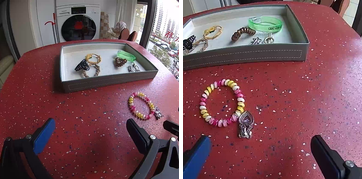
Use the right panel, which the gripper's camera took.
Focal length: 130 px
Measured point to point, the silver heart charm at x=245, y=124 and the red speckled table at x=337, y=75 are sixteen centimetres apart.
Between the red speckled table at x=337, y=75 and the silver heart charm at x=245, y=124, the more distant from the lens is the red speckled table.
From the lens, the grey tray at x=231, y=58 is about twenty centimetres away.
